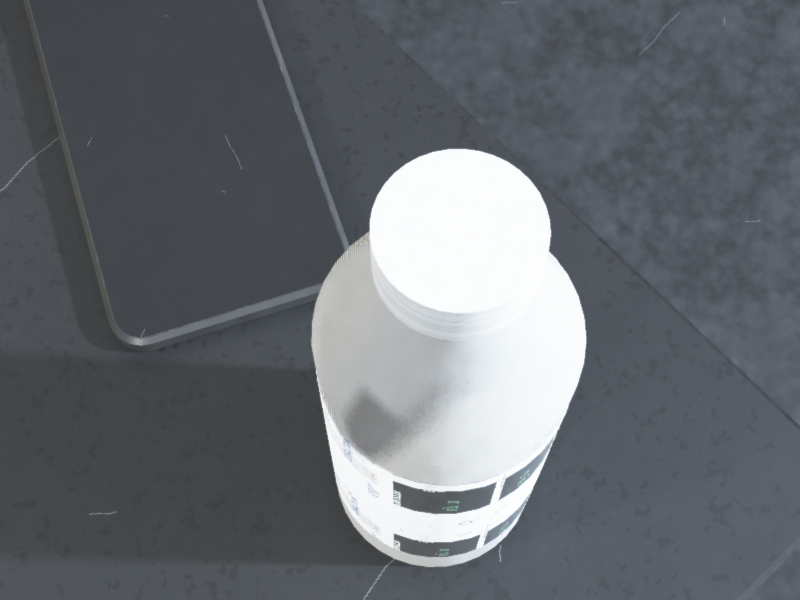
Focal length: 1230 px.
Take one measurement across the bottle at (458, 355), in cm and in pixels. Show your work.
Physical size ≈ 5.4 cm
Endpoints: (318, 381), (584, 332)
Size in pixels = √((584 − 318)² + (381 − 332)²) = 270 px
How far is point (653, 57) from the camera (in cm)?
114.2
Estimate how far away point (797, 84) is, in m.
1.13
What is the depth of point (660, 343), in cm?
36.5
